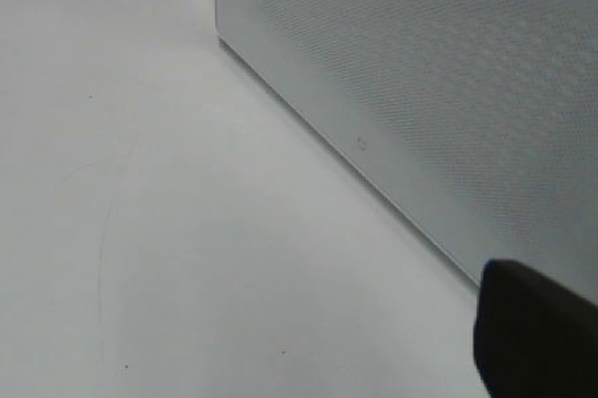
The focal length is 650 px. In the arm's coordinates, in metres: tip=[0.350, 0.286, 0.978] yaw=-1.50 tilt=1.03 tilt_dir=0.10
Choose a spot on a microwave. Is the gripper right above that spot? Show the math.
Microwave: pixel (434, 53)
Spot straight below the gripper: below the image
Gap right in the image: about 0.109 m
Gap up in the image: about 0.206 m
Image right, in the arm's axes = (cos(yaw), sin(yaw)) = (cos(-1.50), sin(-1.50)) = (0.071, -0.997)
Image up, in the arm's axes = (-sin(yaw), cos(yaw)) = (0.997, 0.071)
Move = gap right * image right + gap up * image up = 0.109 * (0.071, -0.997) + 0.206 * (0.997, 0.071) = (0.213, -0.094) m
Goal = tip + move = (0.350, 0.286) + (0.213, -0.094) = (0.563, 0.192) m
Length of the move = sqrt(0.213^2 + (-0.094)^2) = 0.233 m
Lined up (within 0.02 m)? 0.233 >= 0.02, so no
